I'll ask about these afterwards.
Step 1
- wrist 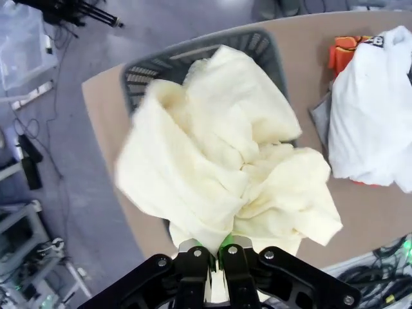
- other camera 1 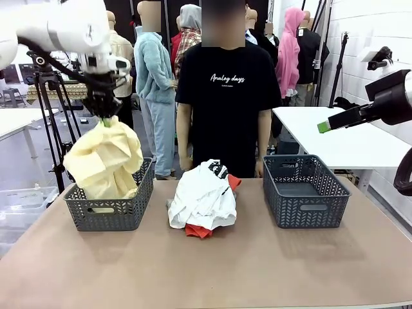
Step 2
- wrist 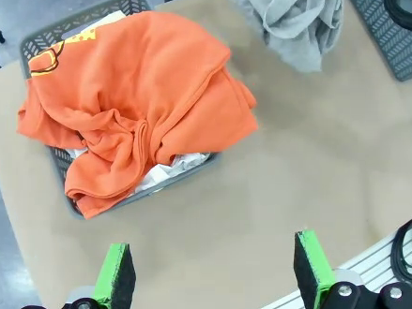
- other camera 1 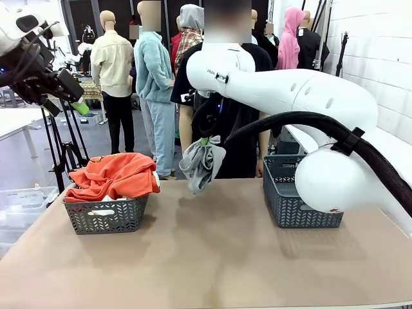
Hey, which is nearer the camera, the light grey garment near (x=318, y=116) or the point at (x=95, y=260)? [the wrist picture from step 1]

the light grey garment near (x=318, y=116)

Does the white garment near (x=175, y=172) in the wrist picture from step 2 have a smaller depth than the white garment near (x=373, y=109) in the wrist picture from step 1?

no

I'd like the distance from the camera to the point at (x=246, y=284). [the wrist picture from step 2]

~55 centimeters

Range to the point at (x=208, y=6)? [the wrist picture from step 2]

~63 centimeters

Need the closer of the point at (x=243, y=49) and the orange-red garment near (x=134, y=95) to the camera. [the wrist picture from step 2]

the orange-red garment near (x=134, y=95)

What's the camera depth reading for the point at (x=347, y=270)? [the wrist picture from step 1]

~68 centimeters

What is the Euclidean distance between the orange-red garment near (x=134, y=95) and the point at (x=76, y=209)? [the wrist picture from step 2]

~23 centimeters

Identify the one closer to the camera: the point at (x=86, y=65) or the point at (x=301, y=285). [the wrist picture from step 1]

the point at (x=301, y=285)

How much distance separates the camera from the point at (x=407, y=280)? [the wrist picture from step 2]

~71 centimeters

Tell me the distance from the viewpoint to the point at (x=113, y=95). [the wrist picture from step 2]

~44 centimeters

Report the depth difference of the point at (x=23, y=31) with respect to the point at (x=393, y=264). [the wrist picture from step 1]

~48 centimeters

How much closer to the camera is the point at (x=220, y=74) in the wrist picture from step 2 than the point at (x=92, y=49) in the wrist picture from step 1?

84 centimeters

